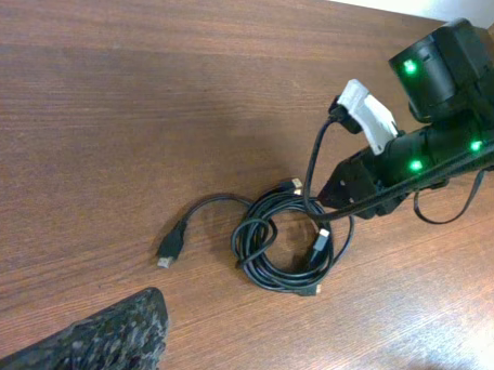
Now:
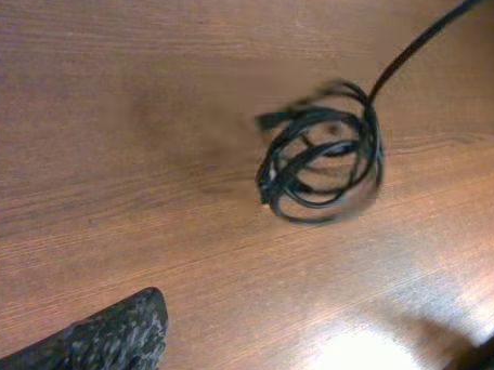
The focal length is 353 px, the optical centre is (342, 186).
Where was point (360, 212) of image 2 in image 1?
[361, 261]
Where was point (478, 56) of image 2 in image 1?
hidden
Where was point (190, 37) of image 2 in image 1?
[194, 104]
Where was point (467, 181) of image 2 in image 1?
[466, 223]
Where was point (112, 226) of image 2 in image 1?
[120, 290]
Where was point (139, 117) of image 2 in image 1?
[147, 182]
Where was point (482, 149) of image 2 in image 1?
[478, 190]
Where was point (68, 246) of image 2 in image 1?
[78, 312]
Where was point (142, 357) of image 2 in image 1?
on the gripper
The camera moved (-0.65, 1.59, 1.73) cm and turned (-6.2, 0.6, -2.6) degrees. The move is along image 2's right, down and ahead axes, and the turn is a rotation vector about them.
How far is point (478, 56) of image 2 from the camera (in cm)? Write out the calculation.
Same point in image 1: hidden, so can't triangulate
Estimated depth: about 75.3 cm
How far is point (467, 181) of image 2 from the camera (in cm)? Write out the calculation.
Same point in image 1: (466, 223)
Lens distortion: small
With the camera's turn undone = (466, 223) rotated by (6.2, -0.6, 2.6) degrees = (460, 190)
Shift in y = 190 - 181 = 9 px, too small to triangulate
Estimated depth: about 61.3 cm
